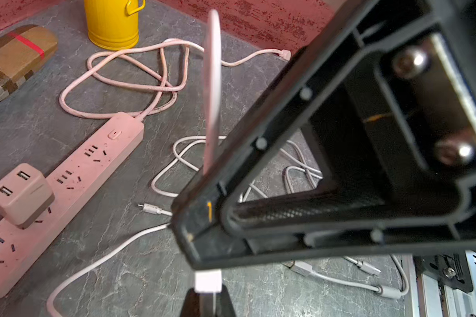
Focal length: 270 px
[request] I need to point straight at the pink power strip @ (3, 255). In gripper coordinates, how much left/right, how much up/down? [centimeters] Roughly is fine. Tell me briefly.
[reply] Go 18 centimeters to the left and 10 centimeters down.
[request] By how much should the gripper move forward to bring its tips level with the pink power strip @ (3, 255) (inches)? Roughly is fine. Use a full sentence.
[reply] The pink power strip @ (3, 255) lies ahead of the gripper tips, along the gripper axis, by 4 inches.
